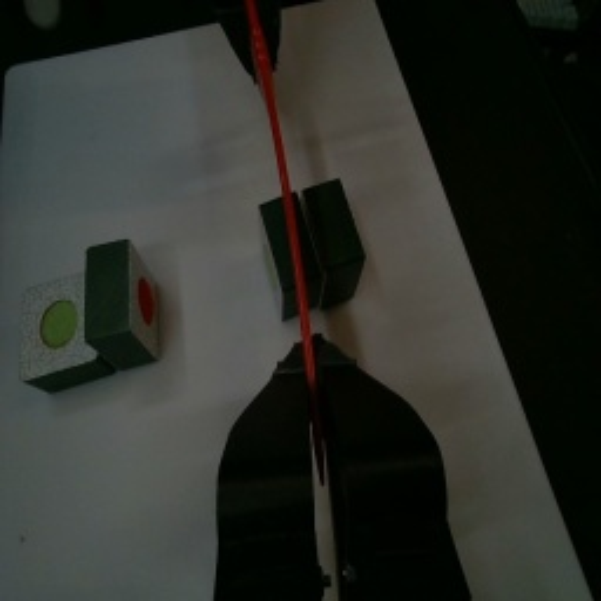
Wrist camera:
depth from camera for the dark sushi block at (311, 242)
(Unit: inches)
6.6 inches
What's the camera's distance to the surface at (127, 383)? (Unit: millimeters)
187 millimeters
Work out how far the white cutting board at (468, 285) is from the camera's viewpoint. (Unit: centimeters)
20.2 centimeters
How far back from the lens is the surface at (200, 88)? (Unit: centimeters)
24.7 centimeters
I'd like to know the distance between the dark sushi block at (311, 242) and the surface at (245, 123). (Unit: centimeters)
10.7 centimeters
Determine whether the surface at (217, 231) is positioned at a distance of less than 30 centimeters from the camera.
yes
